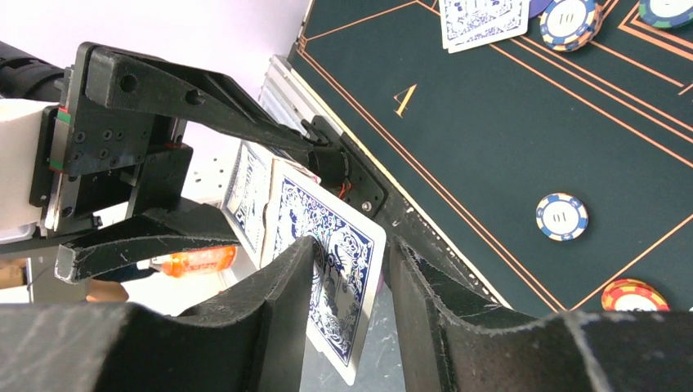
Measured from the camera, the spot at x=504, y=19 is 34.1 cm away.
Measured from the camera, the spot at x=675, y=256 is 26.2 cm away.
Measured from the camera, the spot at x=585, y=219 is 29.0 cm away.
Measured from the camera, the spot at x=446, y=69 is 39.9 cm away.
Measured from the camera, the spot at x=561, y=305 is 32.4 cm away.
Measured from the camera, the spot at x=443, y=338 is 6.3 cm away.
